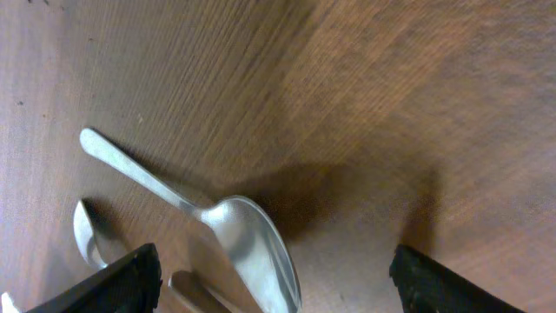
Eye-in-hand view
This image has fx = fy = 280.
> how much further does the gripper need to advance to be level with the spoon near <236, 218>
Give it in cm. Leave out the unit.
3.6
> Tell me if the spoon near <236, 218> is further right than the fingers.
no
